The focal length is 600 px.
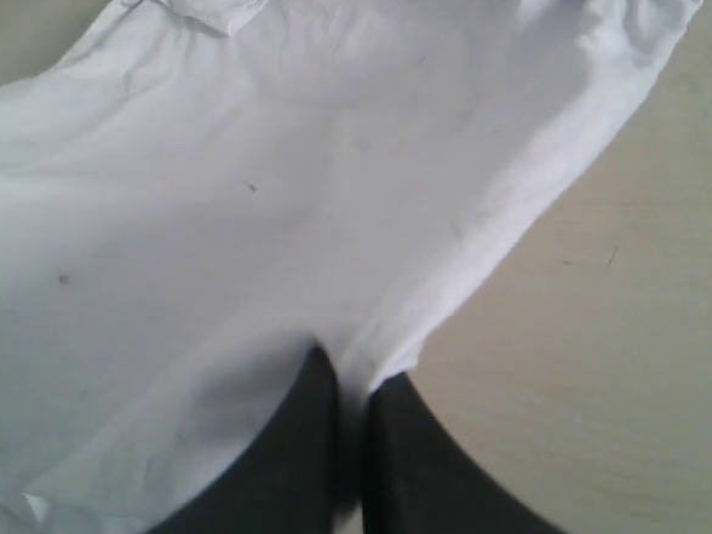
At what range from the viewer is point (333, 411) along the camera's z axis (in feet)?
0.311

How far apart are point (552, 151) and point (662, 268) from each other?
0.287ft

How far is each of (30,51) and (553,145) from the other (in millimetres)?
464

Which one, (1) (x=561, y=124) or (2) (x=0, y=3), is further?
(2) (x=0, y=3)

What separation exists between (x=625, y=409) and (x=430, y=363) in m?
0.106

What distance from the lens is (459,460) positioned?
0.080 m

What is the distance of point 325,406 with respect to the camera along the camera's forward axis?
0.093m

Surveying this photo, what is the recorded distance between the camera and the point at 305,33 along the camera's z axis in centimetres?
43.1

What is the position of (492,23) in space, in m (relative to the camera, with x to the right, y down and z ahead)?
(0.089, -0.159, 0.382)

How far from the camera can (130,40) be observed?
18.11 inches

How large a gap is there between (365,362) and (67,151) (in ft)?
1.336

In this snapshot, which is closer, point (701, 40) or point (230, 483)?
point (230, 483)

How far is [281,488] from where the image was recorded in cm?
7.2

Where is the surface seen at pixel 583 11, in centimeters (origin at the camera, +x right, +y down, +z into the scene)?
(13.7, -15.5, 35.5)

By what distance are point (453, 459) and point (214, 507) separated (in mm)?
31

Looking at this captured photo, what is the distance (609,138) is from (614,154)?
0.034ft

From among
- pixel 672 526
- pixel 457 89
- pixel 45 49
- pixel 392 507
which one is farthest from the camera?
pixel 45 49

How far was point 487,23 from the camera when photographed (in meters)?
0.384

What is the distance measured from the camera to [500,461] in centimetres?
33.8

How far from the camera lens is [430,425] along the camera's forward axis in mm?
89

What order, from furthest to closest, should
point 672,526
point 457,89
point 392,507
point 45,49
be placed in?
point 45,49, point 457,89, point 672,526, point 392,507

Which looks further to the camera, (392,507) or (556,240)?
(556,240)

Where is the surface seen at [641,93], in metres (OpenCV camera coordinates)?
(0.165, -0.101, 0.343)
